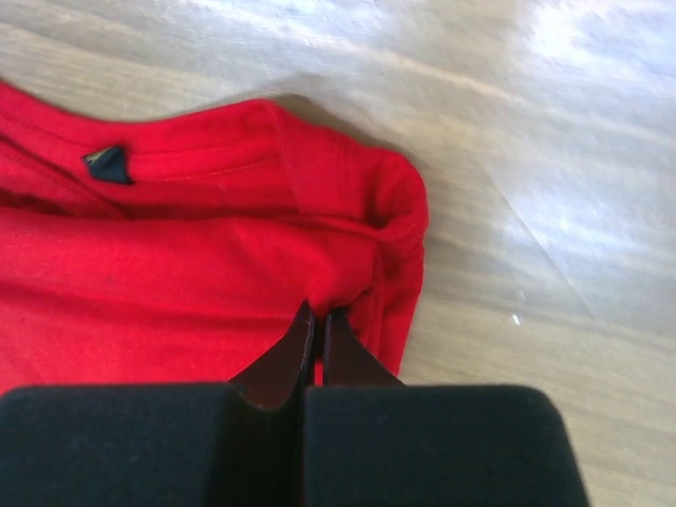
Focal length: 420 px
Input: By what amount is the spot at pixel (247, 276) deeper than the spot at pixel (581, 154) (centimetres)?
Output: 2.6 centimetres
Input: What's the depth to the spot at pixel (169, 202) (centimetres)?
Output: 15.3 centimetres
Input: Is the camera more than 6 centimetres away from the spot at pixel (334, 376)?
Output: yes
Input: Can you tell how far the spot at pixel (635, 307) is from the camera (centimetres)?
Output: 13.7 centimetres
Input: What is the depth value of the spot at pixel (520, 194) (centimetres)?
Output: 12.8 centimetres
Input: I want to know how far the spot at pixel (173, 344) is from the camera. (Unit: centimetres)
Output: 16.4 centimetres
